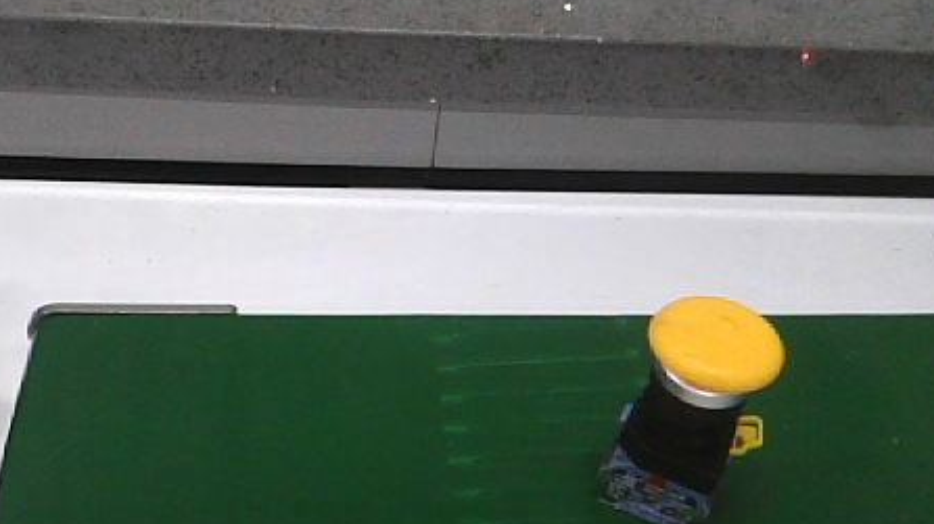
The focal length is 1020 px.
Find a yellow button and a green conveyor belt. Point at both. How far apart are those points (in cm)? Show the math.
Yellow button: at (717, 345), depth: about 30.7 cm
Green conveyor belt: at (191, 456), depth: about 35.4 cm
Gap in the image plane: about 16.9 cm
Depth gap = 35.4 - 30.7 = 4.7 cm
Distance = sqrt(gap in the image plane^2 + depth gap^2) = sqrt(16.9^2 + 4.7^2) = 17.5 cm
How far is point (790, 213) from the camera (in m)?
0.582
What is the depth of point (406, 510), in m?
0.343
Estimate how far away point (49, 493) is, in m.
0.340
